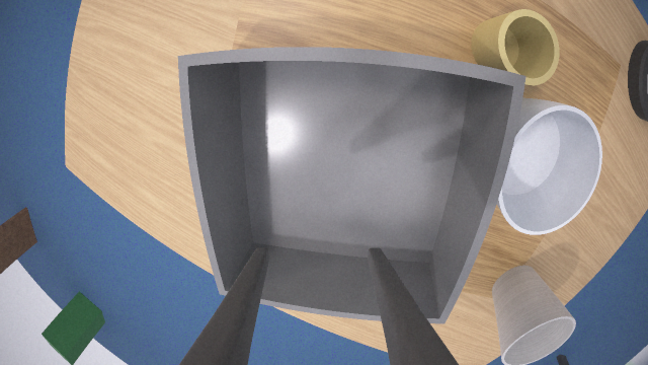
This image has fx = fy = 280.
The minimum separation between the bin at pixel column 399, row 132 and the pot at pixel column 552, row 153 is 0.6 centimeters.
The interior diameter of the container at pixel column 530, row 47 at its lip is 4.0 centimeters.
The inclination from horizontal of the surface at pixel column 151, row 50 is 0°.
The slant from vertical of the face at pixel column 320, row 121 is 90°.
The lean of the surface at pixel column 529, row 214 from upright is 4°.
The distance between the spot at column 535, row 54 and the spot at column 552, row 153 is 9.9 centimeters.
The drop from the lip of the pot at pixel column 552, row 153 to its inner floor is 5.4 centimeters.
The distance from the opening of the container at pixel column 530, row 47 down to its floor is 4.9 centimeters.
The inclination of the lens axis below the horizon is 63°.
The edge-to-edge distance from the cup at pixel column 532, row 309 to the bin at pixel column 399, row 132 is 7.8 centimeters.
